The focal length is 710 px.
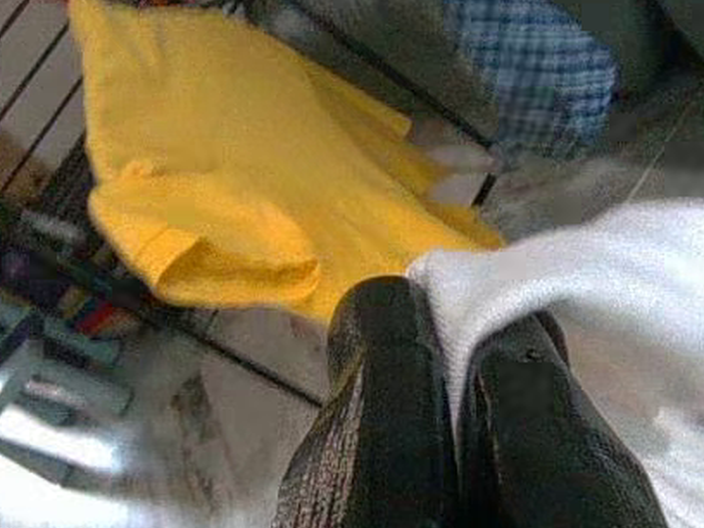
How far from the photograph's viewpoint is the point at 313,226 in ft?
1.72

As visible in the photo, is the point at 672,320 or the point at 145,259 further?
the point at 145,259

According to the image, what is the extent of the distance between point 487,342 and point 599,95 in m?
0.54

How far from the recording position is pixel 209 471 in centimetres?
125.2

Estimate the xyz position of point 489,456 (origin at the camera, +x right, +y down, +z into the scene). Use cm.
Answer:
(1.3, 1.8, 6.3)

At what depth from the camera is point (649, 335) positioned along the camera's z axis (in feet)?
0.29

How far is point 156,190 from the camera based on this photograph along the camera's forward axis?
42.4cm

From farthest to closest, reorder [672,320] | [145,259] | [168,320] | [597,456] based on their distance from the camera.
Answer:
[168,320]
[145,259]
[672,320]
[597,456]

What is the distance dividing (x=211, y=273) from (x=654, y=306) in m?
0.36

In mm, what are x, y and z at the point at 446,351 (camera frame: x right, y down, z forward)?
(10, 10, 76)

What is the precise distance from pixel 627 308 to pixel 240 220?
1.248 feet

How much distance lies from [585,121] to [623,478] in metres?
0.54

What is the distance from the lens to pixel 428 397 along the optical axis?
66 mm

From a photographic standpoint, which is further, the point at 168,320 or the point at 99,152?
the point at 168,320

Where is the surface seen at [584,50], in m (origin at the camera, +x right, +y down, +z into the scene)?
(0.182, -0.168, 0.539)

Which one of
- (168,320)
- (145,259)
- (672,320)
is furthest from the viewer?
(168,320)

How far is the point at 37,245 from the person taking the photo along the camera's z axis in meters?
0.97

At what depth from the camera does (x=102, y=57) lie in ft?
1.58

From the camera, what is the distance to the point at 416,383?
0.07m

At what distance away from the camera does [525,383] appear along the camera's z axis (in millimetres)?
66

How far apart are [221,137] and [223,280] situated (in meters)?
0.14

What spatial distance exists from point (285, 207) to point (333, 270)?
0.06m

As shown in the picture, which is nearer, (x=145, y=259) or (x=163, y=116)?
(x=145, y=259)
